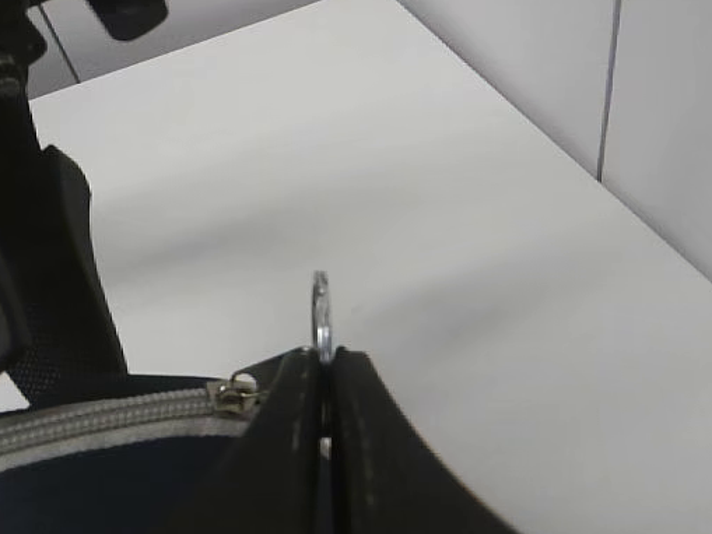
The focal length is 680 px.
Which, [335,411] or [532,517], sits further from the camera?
[532,517]

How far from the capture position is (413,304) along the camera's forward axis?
1.425 ft

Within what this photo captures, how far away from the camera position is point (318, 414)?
9.6 centimetres

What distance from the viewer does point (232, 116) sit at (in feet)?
2.103

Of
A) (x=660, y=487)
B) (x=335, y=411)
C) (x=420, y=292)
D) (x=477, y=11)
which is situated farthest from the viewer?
(x=477, y=11)

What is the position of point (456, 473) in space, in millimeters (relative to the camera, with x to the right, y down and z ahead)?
(50, 104, 350)

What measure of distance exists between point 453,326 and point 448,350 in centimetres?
1.8

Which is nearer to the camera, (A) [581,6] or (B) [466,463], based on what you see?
(B) [466,463]

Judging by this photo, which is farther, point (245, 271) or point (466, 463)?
point (245, 271)

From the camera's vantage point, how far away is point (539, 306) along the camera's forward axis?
1.360ft

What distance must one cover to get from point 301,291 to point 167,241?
5.19 inches

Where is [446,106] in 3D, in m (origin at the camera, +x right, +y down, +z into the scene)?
(0.077, -0.136, 0.585)

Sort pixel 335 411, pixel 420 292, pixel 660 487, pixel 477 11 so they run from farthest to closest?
pixel 477 11 → pixel 420 292 → pixel 660 487 → pixel 335 411

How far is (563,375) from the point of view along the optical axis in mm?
378

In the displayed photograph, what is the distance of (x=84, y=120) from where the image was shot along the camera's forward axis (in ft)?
2.271

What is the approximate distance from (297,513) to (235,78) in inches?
26.40

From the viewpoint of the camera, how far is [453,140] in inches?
21.61

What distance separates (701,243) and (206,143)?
407 millimetres

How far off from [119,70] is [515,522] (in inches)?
25.73

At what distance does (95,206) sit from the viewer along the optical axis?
57.7 cm

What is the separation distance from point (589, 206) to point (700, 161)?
8.6 cm

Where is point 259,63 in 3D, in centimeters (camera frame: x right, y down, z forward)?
(-10.1, -21.3, 71.1)

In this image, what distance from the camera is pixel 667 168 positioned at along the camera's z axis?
16.56 inches
